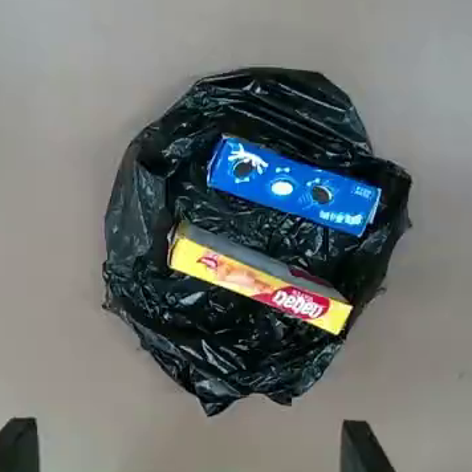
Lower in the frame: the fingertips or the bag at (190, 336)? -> the fingertips
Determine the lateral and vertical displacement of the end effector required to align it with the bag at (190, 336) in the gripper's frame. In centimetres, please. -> left: 3.3, down: 9.1
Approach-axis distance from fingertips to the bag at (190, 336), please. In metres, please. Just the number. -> 0.433
